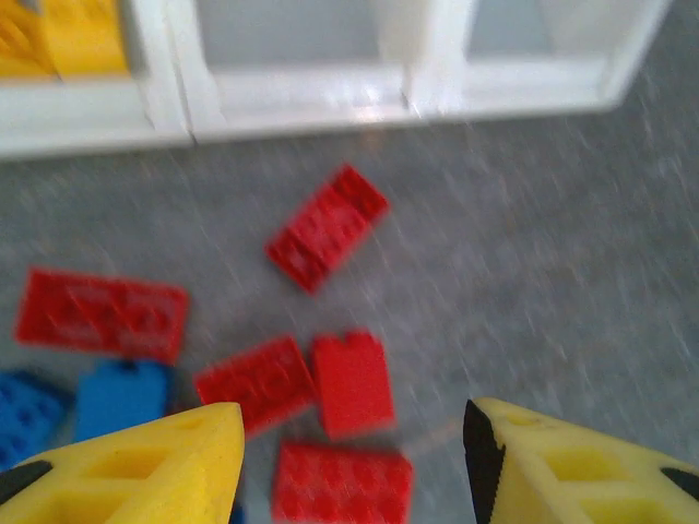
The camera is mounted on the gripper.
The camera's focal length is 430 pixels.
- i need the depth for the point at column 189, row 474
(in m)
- I'd estimate 0.070 meters.
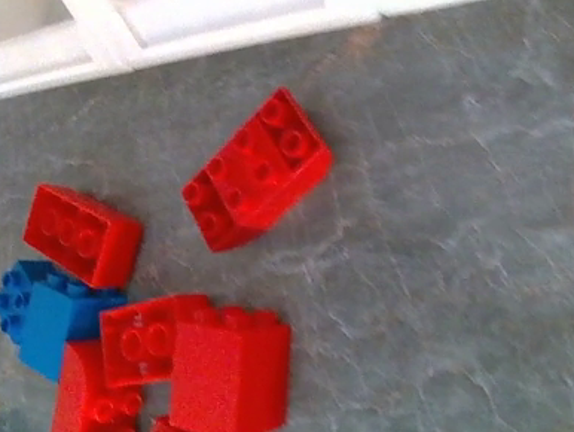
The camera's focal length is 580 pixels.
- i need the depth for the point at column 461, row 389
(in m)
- I'd estimate 0.190 meters.
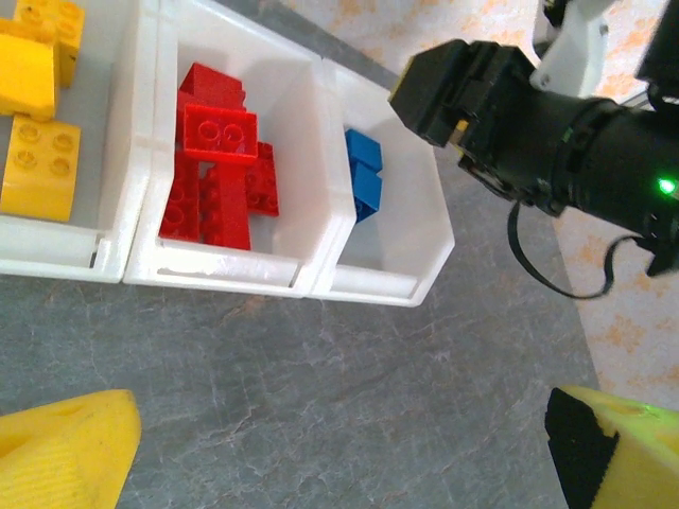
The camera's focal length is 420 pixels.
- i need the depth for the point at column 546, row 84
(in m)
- I'd estimate 0.240 meters.
